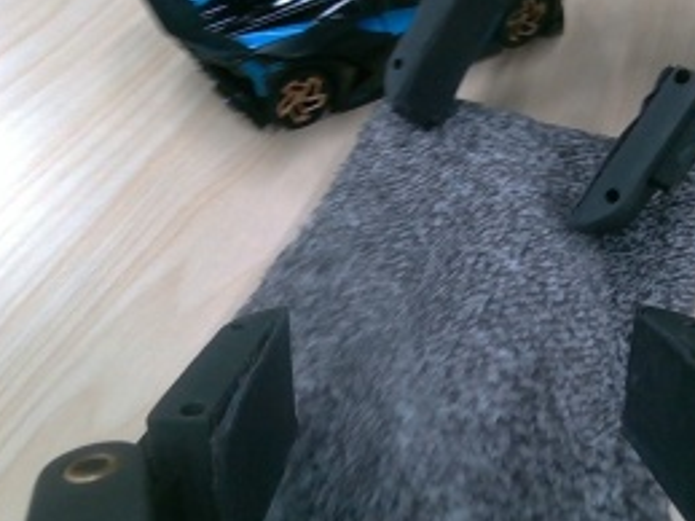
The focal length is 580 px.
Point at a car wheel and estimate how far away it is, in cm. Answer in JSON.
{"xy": [301, 100], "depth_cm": 18.6}
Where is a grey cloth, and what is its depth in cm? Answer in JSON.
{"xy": [468, 519], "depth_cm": 8.9}
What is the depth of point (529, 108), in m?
0.205
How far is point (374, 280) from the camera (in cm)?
12.6
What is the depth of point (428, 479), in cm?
9.3
